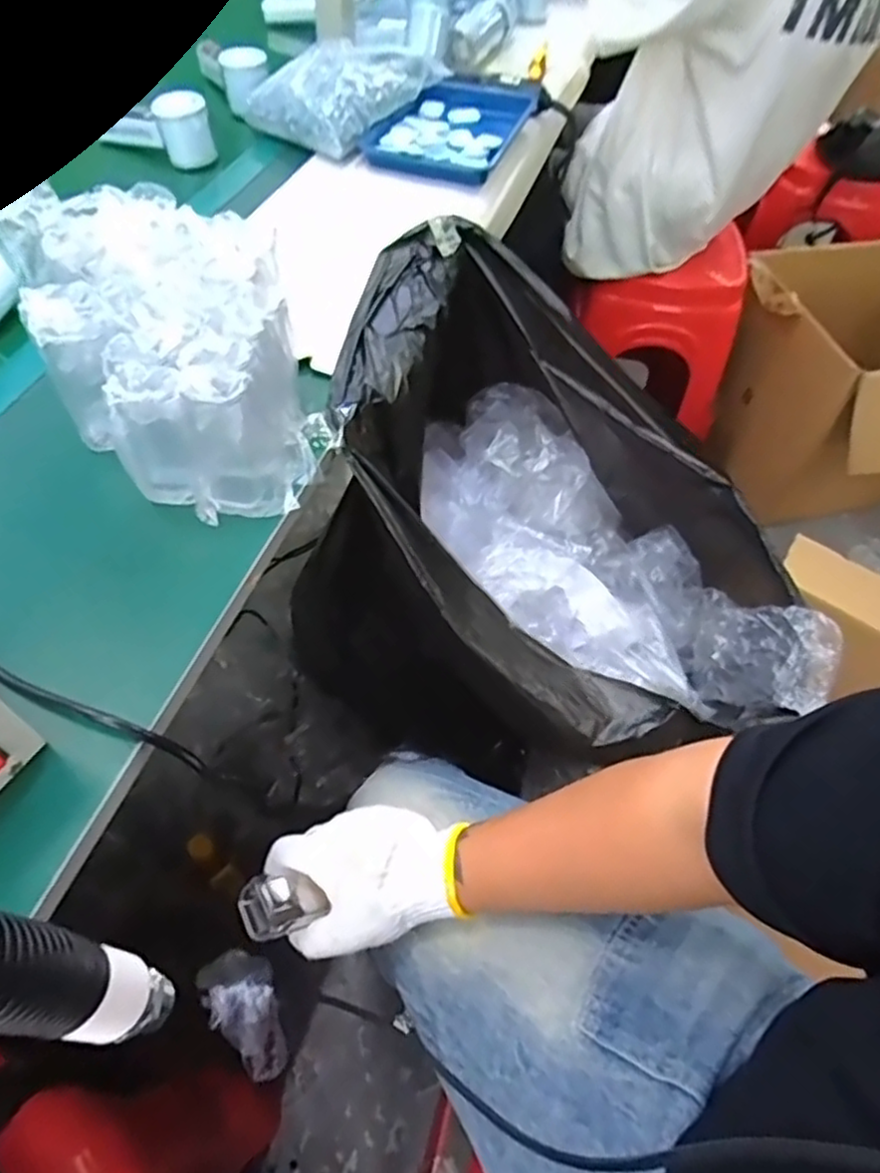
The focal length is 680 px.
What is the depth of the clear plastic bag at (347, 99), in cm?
83.4
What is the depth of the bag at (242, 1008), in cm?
56.5
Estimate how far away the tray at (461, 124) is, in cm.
83.9
